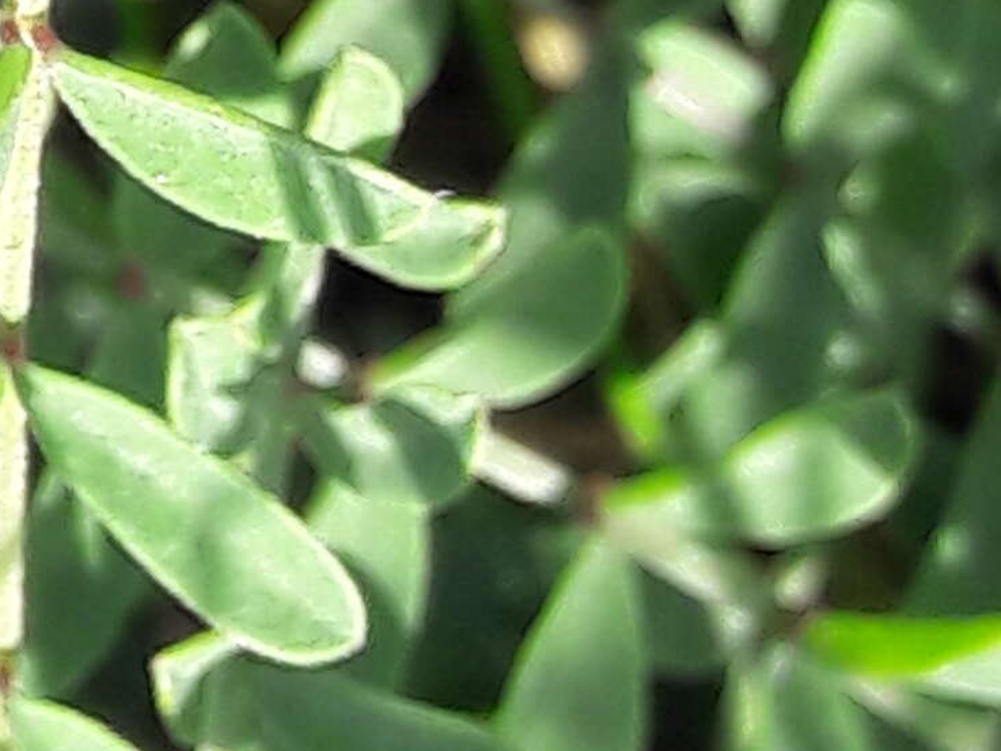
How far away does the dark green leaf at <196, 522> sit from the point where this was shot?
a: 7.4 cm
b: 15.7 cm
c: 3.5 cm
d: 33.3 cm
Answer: b
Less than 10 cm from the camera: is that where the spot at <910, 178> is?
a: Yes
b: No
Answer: b
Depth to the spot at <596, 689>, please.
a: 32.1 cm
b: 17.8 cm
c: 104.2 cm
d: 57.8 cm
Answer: b
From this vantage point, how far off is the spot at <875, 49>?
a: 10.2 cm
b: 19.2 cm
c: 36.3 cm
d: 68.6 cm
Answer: b
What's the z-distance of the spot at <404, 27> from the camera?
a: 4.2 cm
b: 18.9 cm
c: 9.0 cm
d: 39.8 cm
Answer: b
